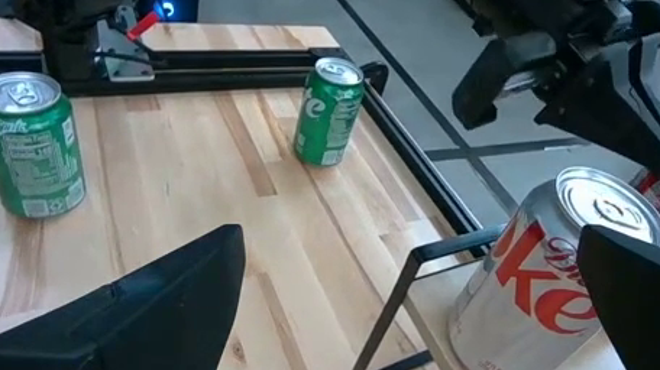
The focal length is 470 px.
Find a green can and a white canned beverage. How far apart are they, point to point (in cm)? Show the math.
Green can: at (23, 110), depth ≈ 34.8 cm
White canned beverage: at (521, 315), depth ≈ 22.2 cm
Difference across the image ≈ 35.2 cm
Depth difference = 34.8 - 22.2 = 12.6 cm
Straight-line distance = √(difference across the image² + depth difference²) = √(35.2² + 12.6²) = 37.4 cm
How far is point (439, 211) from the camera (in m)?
0.577
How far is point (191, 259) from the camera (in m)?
0.085
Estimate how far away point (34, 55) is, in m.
0.566
